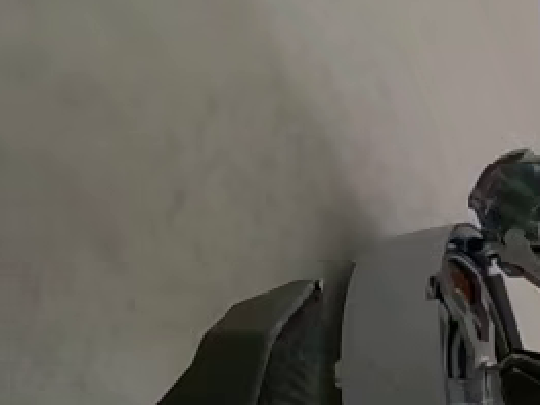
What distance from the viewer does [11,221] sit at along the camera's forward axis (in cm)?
11.6

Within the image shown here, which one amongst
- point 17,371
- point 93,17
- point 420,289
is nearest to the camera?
point 17,371

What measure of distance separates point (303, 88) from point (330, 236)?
39 millimetres

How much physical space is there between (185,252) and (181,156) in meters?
0.018

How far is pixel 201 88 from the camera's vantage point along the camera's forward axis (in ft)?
0.547

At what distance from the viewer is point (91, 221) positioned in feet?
0.424

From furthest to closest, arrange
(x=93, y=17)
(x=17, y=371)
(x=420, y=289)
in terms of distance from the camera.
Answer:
1. (x=420, y=289)
2. (x=93, y=17)
3. (x=17, y=371)

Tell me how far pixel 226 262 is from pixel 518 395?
0.098 metres

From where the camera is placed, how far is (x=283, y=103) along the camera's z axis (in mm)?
197

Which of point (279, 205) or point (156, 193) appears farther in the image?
point (279, 205)

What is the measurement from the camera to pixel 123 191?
13.8 cm

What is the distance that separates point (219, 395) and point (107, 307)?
0.178ft

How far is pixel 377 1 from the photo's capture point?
10.99 inches

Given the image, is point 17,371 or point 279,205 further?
point 279,205

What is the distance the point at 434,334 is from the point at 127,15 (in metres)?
0.091

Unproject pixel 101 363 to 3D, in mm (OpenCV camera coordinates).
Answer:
(-25, 24, 124)

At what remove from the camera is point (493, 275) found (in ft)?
0.718

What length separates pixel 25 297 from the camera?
11.5 cm

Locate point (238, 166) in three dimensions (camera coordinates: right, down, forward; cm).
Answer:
(-0.6, -0.7, 17.3)

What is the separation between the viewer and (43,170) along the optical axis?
123 mm

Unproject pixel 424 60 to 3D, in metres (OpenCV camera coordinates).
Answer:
(0.061, -0.056, 0.316)

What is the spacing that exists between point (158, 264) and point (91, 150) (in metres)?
0.023

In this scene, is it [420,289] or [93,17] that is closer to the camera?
[93,17]
